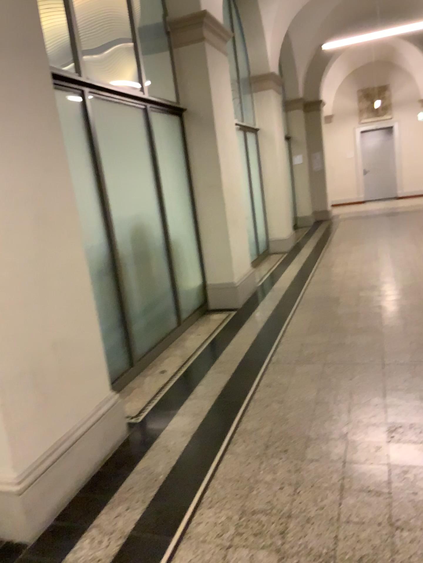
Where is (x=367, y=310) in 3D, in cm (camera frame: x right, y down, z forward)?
(151, 34, 452)

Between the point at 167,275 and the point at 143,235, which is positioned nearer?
the point at 143,235

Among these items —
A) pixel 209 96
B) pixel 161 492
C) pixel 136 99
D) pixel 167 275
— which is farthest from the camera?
pixel 209 96

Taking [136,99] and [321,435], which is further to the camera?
[136,99]

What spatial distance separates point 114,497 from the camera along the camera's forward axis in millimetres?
2232

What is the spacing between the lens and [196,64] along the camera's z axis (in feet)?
16.0

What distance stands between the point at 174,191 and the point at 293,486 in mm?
3145

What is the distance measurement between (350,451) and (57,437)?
143cm

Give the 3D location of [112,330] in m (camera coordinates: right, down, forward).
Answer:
(-0.71, 0.40, 3.40)

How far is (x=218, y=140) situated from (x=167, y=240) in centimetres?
133

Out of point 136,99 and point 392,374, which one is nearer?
point 392,374

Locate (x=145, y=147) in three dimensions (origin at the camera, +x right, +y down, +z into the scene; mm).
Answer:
(-568, -1119, 4098)

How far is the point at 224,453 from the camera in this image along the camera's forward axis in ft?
8.15

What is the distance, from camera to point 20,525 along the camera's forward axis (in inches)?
80.4

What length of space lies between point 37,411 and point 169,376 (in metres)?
1.55

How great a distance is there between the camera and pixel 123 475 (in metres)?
2.39

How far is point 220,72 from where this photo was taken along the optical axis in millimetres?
4961

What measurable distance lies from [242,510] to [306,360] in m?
1.67

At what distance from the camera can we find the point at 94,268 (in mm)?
3256

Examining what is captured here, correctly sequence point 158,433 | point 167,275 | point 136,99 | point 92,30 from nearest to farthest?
point 158,433 → point 92,30 → point 136,99 → point 167,275

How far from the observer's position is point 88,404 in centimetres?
250

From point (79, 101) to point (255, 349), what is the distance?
2321mm

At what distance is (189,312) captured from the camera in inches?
192
